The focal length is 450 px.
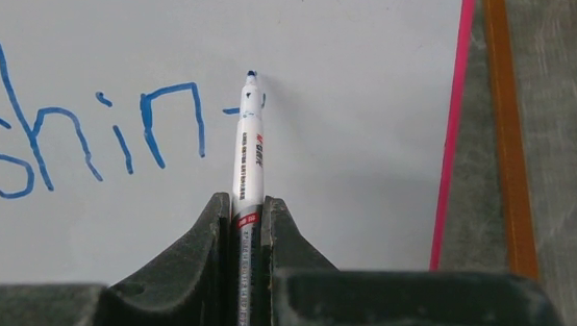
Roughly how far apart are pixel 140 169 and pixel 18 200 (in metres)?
0.06

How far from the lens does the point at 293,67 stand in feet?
0.68

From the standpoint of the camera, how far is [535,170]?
1.319 feet

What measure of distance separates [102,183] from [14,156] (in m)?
0.04

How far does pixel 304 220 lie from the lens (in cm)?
26.4

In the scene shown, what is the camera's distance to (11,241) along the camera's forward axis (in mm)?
227

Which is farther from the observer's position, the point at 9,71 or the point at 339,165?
the point at 339,165

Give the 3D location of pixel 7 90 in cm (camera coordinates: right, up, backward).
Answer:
(-11.9, 3.1, -18.5)

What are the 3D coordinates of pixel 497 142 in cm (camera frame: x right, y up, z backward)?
(18.2, 1.8, -39.9)

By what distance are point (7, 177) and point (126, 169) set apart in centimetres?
5.4

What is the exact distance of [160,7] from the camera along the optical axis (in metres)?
0.18

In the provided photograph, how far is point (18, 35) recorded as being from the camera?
0.573ft

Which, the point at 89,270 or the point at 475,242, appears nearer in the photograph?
the point at 89,270

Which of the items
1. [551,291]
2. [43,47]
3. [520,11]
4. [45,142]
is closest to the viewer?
[43,47]

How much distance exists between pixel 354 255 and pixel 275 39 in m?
0.15

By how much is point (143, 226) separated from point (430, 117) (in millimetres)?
163

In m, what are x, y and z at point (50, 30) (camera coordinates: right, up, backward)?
(-0.096, 0.053, -0.176)

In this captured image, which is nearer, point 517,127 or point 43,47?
point 43,47

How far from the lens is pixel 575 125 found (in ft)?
1.38

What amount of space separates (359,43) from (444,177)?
104 mm

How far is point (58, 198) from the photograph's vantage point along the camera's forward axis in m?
0.22

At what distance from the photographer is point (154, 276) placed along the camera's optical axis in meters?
0.08

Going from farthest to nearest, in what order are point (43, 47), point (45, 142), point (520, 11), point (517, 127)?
point (520, 11)
point (517, 127)
point (45, 142)
point (43, 47)
